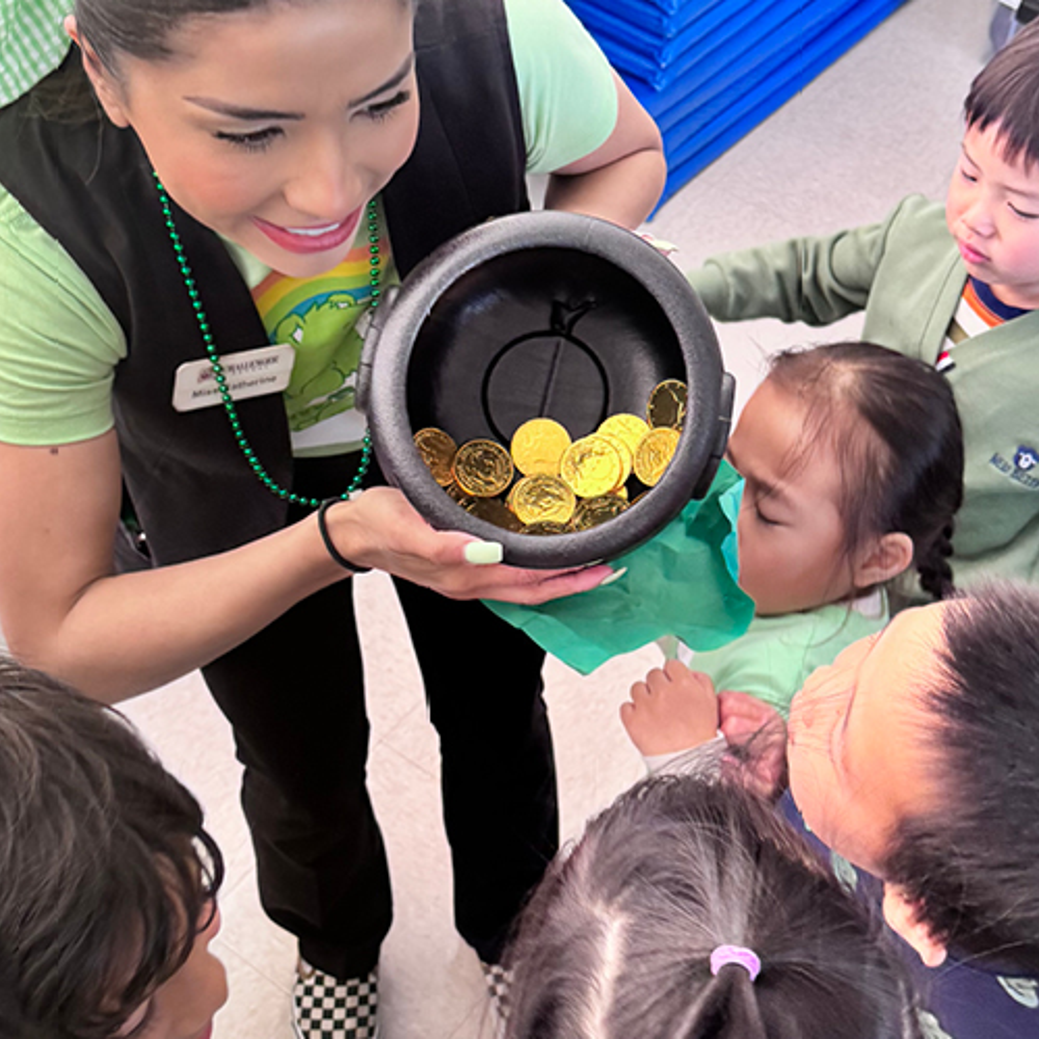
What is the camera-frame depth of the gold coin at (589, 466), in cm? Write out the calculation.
Opposite edges: (558, 465), (630, 465)
Physical size across the view ≈ 5.7 cm
Size in the image = 630 − 558 = 72 px
Focal length ≈ 1350 px
Distance from the camera = focal length × physical size ÷ size in the image = 1350 × 5.7 ÷ 72 = 106.9 cm
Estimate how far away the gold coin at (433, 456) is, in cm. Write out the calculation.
Opposite edges: (422, 428), (453, 485)
Physical size across the view ≈ 5.0 cm
Size in the image = √((453 − 422)² + (485 − 428)²) = 65 px
Distance from the camera = focal length × physical size ÷ size in the image = 1350 × 5.0 ÷ 65 = 103.8 cm
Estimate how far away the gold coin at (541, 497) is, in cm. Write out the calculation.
Opposite edges: (506, 500), (577, 500)
Physical size across the view ≈ 5.6 cm
Size in the image = 577 − 506 = 71 px
Distance from the camera = focal length × physical size ÷ size in the image = 1350 × 5.6 ÷ 71 = 106.5 cm
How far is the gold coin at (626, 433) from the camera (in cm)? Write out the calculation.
Opposite edges: (606, 418), (642, 440)
Physical size across the view ≈ 3.3 cm
Size in the image = √((642 − 606)² + (440 − 418)²) = 42 px
Distance from the camera = focal length × physical size ÷ size in the image = 1350 × 3.3 ÷ 42 = 106.1 cm
